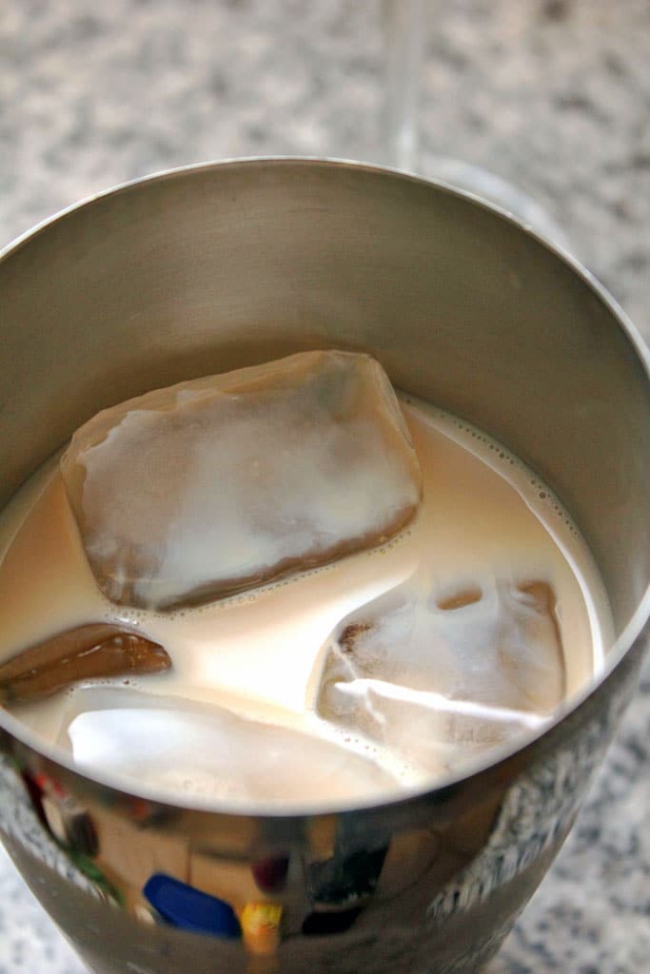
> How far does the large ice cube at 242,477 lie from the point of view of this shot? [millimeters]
around 262 millimeters
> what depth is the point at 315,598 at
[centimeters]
around 25.7 centimeters
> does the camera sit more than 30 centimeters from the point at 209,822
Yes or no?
no
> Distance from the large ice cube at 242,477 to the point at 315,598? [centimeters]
around 1.8 centimeters
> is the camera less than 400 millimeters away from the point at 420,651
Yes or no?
yes
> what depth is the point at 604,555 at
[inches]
around 10.3 inches
